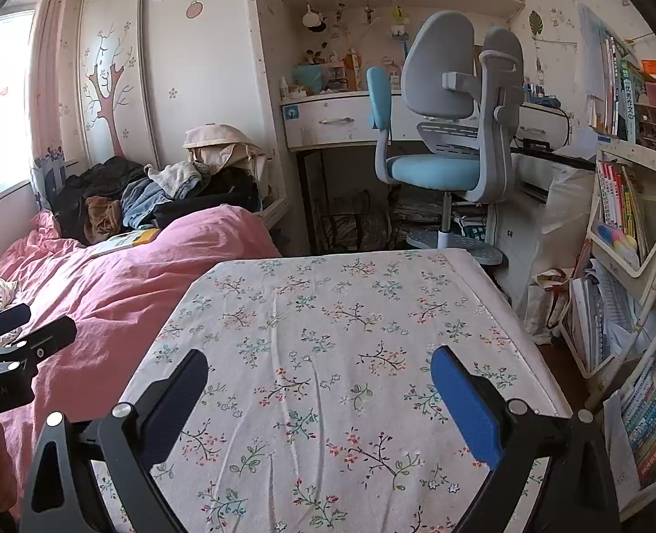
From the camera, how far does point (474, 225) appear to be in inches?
46.53

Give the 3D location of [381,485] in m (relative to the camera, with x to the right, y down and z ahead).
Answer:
(0.044, 0.171, 0.165)

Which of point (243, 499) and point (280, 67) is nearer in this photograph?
point (243, 499)

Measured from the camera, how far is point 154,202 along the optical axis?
814 mm

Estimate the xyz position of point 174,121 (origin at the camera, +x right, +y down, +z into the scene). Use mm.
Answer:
(-701, -677, 1007)

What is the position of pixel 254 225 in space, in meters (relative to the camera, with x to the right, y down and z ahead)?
(-0.191, -0.108, 0.703)

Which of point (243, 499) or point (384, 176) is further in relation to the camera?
point (384, 176)

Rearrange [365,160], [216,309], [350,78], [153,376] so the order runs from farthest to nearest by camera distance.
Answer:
[365,160] → [350,78] → [216,309] → [153,376]

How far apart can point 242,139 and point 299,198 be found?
0.414 metres

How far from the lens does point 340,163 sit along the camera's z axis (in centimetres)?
152.6

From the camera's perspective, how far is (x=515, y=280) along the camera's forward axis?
32.51 inches

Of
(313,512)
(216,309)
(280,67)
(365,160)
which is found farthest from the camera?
(365,160)

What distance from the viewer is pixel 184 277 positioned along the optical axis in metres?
0.482

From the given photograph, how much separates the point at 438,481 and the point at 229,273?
45.3 cm

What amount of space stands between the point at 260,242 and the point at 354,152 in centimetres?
104.7

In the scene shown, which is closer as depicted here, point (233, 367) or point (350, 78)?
point (233, 367)

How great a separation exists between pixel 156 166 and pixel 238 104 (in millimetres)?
525

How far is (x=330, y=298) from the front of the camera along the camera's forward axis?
15.92 inches

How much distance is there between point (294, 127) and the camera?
99.7 centimetres

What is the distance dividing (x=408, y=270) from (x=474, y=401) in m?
0.381

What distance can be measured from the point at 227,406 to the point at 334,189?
58.92 inches

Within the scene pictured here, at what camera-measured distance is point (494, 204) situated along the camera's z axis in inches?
38.90

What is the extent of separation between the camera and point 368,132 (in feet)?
3.141
